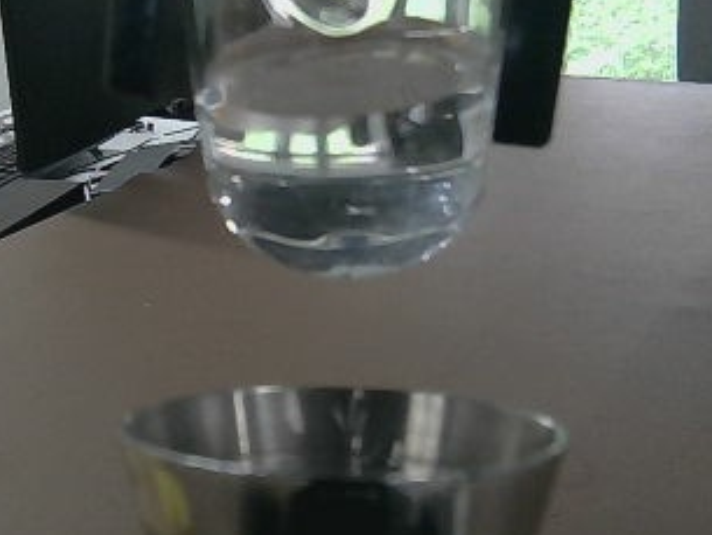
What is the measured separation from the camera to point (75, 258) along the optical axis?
31.02 inches

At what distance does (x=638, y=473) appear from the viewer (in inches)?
20.02

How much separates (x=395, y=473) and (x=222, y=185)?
4.9cm

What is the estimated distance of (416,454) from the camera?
5.38 inches

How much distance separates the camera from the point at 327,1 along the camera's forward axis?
134mm

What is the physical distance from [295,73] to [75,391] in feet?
1.60

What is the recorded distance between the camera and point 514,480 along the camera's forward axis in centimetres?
10.7

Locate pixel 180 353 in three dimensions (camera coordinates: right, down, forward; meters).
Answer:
(-0.103, 0.051, 0.633)

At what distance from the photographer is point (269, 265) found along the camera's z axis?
2.481 feet

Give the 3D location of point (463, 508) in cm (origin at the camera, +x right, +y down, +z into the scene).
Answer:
(1.0, 2.3, 10.5)

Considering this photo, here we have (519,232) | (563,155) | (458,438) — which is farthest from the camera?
(563,155)

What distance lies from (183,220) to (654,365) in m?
0.40

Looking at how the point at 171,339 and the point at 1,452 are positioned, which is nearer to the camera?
the point at 1,452

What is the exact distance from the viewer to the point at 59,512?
0.49m

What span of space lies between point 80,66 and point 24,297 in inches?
11.66

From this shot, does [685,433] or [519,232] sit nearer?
[685,433]

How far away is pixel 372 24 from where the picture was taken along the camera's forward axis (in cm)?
13.5

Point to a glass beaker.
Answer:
(351,22)
